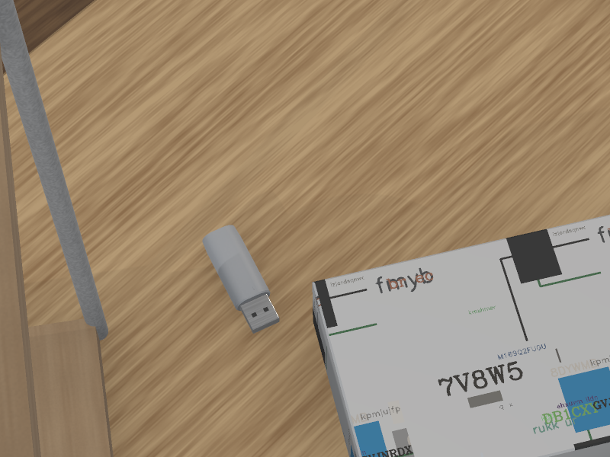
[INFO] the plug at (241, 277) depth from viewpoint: 0.71 m
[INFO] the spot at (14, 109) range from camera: 0.76 m
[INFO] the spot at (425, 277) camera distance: 0.68 m
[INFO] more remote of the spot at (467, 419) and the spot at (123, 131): the spot at (123, 131)
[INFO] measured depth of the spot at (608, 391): 0.66 m
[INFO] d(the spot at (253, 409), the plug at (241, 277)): 0.05 m
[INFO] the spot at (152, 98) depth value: 0.76 m
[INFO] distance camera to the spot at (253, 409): 0.70 m
